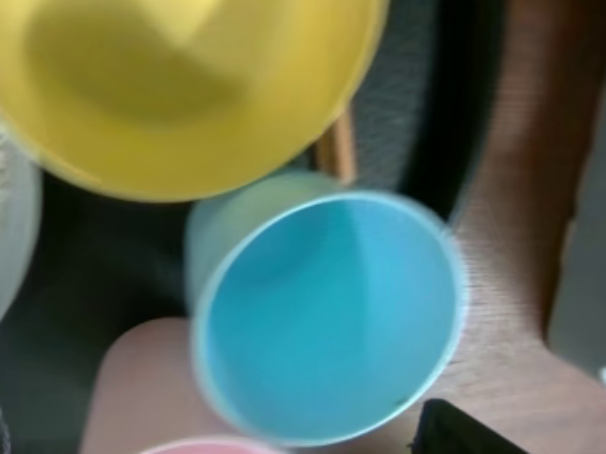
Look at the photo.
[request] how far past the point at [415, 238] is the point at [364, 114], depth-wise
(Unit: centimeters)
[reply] 6.1
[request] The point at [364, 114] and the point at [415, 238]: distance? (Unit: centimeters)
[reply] 7.8
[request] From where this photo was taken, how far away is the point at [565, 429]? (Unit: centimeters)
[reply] 34.3
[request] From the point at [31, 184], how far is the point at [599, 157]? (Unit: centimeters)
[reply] 24.1
